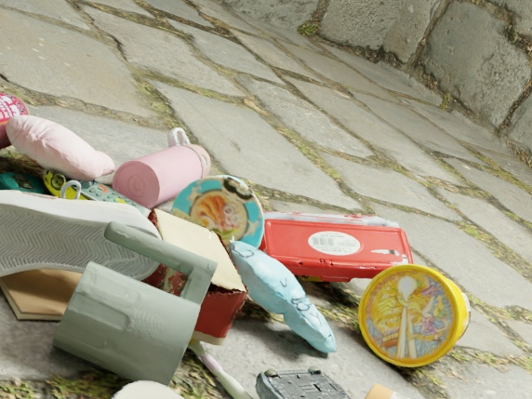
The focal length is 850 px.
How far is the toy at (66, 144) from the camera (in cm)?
99.9
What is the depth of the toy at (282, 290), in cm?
93.0
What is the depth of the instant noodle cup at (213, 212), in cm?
104.6
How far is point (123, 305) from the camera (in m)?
0.687
